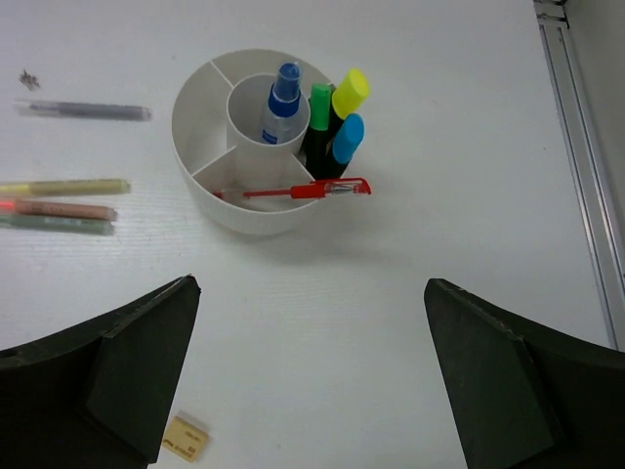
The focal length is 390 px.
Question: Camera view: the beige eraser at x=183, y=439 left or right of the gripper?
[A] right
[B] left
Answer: [B] left

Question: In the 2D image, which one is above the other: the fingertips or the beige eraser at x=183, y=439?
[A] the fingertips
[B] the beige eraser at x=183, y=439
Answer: [A] the fingertips

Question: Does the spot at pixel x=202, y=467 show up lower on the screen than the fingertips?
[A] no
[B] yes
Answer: [B] yes

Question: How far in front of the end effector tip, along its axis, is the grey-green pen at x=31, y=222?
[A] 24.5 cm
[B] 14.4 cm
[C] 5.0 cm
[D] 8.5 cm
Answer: [B] 14.4 cm

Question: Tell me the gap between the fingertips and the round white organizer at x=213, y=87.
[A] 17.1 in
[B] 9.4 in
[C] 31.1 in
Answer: [B] 9.4 in

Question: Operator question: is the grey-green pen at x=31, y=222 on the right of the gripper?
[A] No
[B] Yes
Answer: [A] No

